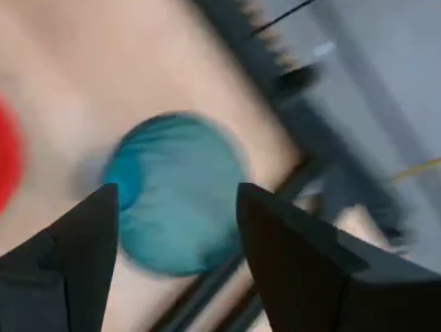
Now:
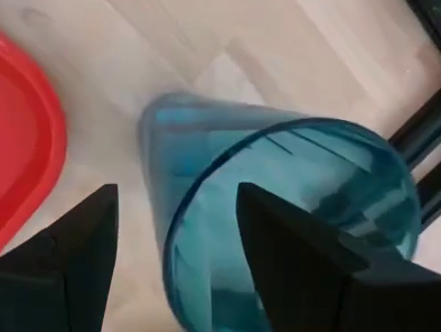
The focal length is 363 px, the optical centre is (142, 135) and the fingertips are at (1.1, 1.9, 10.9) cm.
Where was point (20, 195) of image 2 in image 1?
out of view
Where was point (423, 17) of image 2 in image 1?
[275, 110]
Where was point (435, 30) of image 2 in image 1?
[284, 122]
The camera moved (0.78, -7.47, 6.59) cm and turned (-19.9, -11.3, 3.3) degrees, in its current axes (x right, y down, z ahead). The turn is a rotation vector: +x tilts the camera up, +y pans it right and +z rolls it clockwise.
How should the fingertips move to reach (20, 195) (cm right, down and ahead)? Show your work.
In image 1: out of view, so can't triangulate
Depth by eye ≈ 23.9 cm
Right of the camera = (x − centre x) × depth / focal length = (20 − 142) × 23.9 / 363 = -8.0 cm
Down from the camera = (y − centre y) × depth / focal length = (195 − 135) × 23.9 / 363 = 4.0 cm
Offset = (right, down, depth) − fingertips = (-8.0, 4.0, 23.9) − (1.1, 1.9, 10.9) = (-9.1, 2.1, 13.0) cm
Is that point where the fingertips would close? no
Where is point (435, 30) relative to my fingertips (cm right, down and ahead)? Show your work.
In image 1: (284, 122)
Lens distortion: small
Corrected for the turn = (284, 122) rotated by (19.9, 11.3, -3.3) degrees = (388, -34)
Shift in y = -34 − 30 = -64 px
Pixels from centre = -34 − 135 = -169 px
Depth = (focal length × move down − pixels from centre × move ahead) / shift = (363 × (-7.47) − (-169) × 6.59) / (-64) = (-2711.61 − (-1113.71)) / (-64) = -1597.9 / (-64) = 25.0 cm
Right of the camera ≈ 20.6 cm
Down from the camera ≈ -7.3 cm
Offset = (right, down, depth) − fingertips = (20.6, -7.3, 25.0) − (1.1, 1.9, 10.9) = (19.5, -9.2, 14.1) cm
Is that point where the fingertips would close? no
